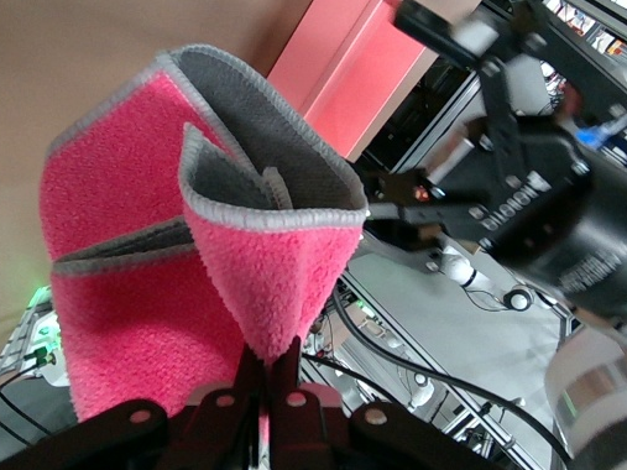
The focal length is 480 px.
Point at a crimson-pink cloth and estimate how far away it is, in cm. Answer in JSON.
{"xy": [203, 219], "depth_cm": 13.0}
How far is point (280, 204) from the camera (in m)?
0.162
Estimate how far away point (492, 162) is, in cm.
22.6
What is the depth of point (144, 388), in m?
0.161
